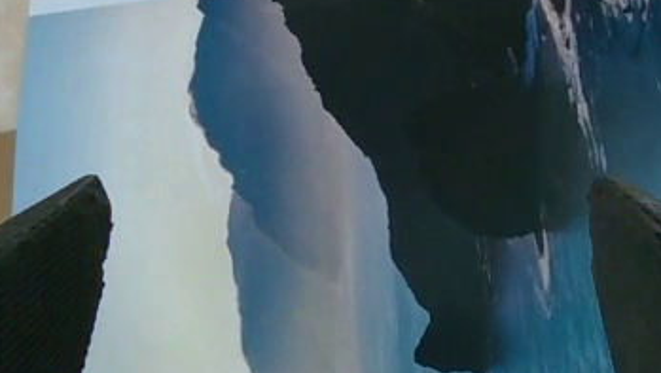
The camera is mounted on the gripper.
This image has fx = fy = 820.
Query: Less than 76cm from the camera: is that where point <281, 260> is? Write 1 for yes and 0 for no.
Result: 1
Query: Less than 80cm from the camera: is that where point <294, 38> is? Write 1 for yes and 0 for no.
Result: 1
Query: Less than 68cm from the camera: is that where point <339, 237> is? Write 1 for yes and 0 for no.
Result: 1
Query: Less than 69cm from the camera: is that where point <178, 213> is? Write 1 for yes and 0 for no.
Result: 1
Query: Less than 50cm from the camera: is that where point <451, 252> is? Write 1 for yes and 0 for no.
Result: 1
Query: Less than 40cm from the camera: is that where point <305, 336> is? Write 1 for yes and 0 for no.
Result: 1
